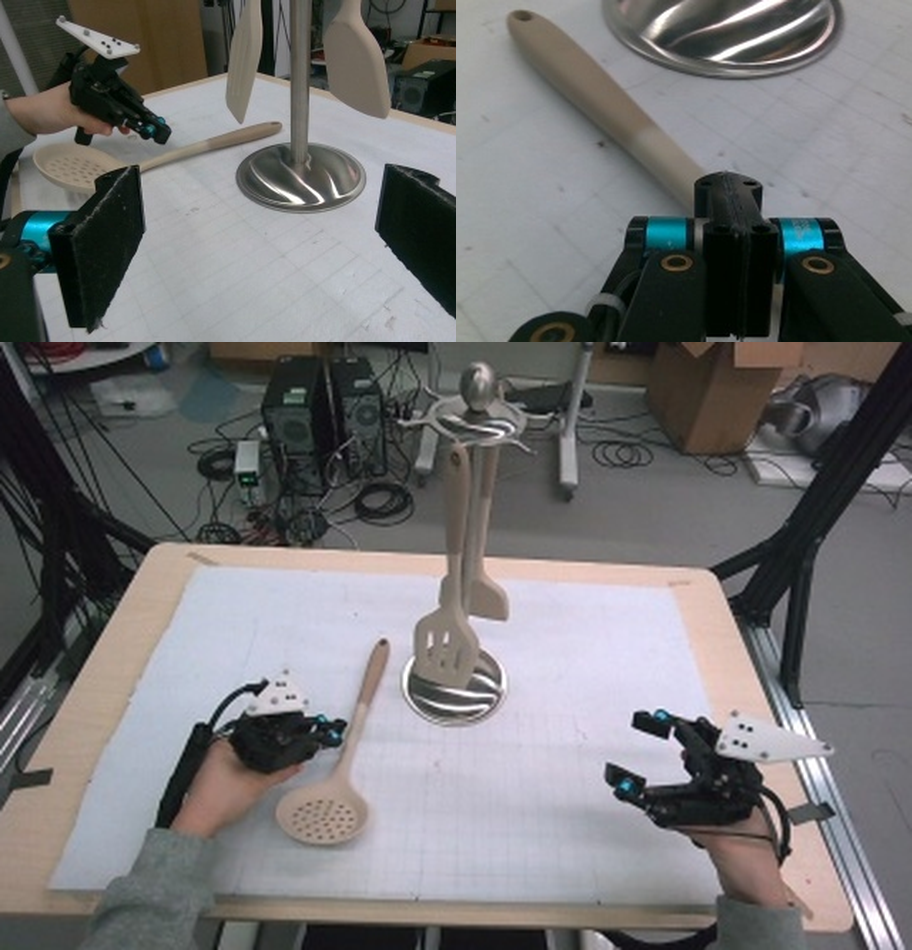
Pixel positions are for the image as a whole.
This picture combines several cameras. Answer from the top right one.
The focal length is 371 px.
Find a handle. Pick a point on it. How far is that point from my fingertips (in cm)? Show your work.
Where the fingertips would meet: pixel (721, 211), depth ≈ 11.4 cm
Handle: pixel (610, 111), depth ≈ 16.2 cm
Forward = object depth − fingertip depth = 16.2 − 11.4 = 4.8 cm
Right of the fingertips ≈ -4.4 cm
Down from the fingertips ≈ -4.0 cm
Straight-line distance = √(forward² + right² + down²) = √(4.8² + (-4.4)² + (-4.0)²) = 7.6 cm
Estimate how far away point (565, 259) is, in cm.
13.3
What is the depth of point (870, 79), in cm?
19.5
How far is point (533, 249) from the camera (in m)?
0.134
